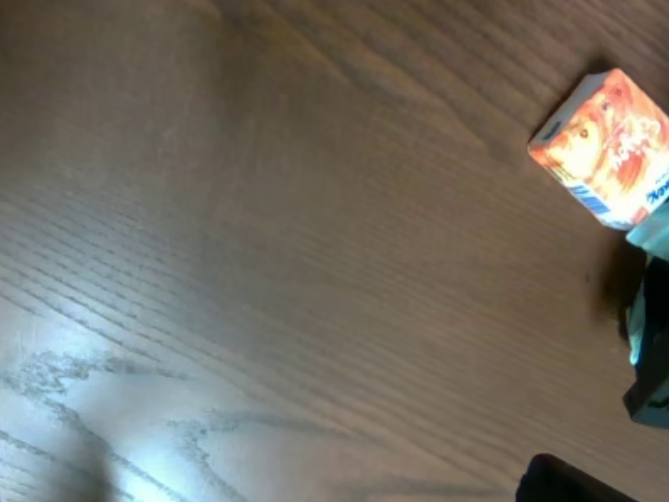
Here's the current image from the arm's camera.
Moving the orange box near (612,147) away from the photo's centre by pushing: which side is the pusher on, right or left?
Left
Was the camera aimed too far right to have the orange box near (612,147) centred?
No
